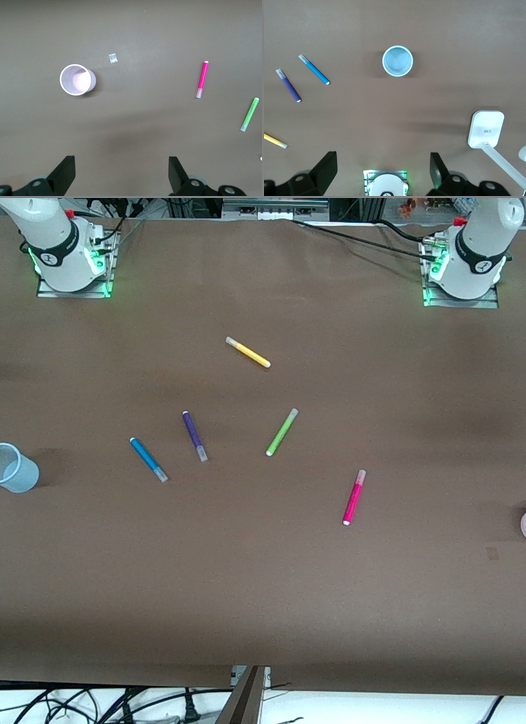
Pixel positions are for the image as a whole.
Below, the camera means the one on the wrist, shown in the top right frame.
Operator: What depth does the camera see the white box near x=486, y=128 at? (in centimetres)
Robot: around 62.1 centimetres
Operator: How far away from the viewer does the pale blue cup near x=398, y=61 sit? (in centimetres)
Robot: around 54.6 centimetres
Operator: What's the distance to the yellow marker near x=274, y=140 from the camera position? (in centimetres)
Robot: around 64.1 centimetres
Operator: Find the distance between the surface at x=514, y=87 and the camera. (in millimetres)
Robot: around 585 millimetres
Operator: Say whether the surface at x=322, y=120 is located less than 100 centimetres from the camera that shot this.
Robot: yes
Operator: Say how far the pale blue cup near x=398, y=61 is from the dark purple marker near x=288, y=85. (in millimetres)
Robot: around 406 millimetres
